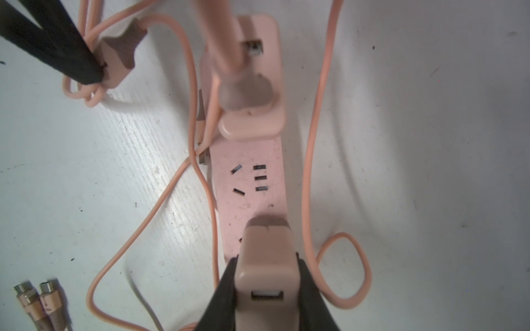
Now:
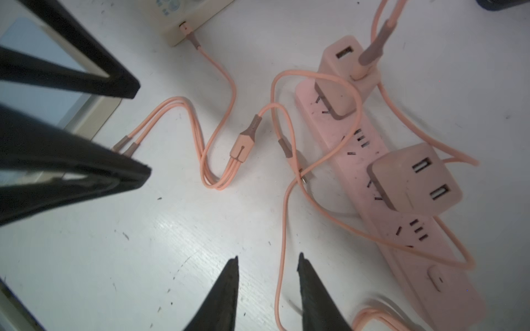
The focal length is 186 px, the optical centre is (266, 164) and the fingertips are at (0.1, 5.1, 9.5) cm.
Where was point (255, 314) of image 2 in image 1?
[83, 265]
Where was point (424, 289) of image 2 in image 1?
out of view
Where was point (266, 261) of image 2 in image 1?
[120, 220]
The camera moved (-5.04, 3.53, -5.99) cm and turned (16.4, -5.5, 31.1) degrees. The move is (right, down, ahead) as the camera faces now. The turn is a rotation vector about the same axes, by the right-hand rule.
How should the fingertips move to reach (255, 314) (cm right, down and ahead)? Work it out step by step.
Same point in image 1: (83, 265)
Lens distortion: small
Without the rotation = (83, 265) rotated by (-16.4, 5.5, -31.1) degrees = (173, 439)
Disparity in y = 439 - 314 = 125 px
Pixels from centre = 439 - 164 = 275 px
Depth = (focal length × move down - pixels from centre × move ahead) / disparity = (186 × 3.53 - 275 × (-5.99)) / 125 = (656.58 - (-1647.25)) / 125 = 2303.83 / 125 = 18.4 cm
Right of the camera ≈ -1.2 cm
Down from the camera ≈ 13.9 cm
Offset = (right, down, depth) - fingertips = (-1.2, 13.9, 18.4) - (0.1, 5.1, 9.5) = (-1.3, 8.8, 8.9) cm
Would closing now pinch that exact spot? no
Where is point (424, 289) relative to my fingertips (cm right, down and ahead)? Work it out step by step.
Same point in image 1: out of view, so can't triangulate
Estimated depth ≈ 15.0 cm
Right of the camera ≈ 12.7 cm
Down from the camera ≈ 9.5 cm
Offset = (right, down, depth) - fingertips = (12.7, 9.5, 15.0) - (0.1, 5.1, 9.5) = (12.6, 4.4, 5.5) cm
Would closing now pinch that exact spot? no
